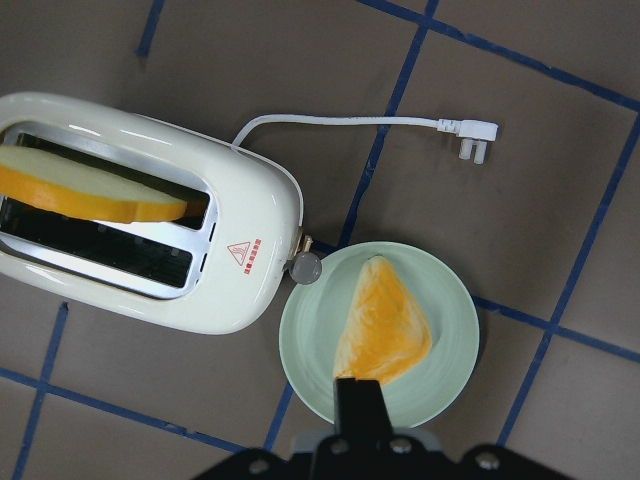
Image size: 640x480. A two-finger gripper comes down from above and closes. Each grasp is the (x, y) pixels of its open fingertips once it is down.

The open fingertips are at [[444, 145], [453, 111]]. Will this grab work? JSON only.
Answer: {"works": true}

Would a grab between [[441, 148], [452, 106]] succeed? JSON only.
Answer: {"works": true}

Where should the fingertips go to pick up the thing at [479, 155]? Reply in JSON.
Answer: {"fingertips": [[440, 144], [453, 108]]}

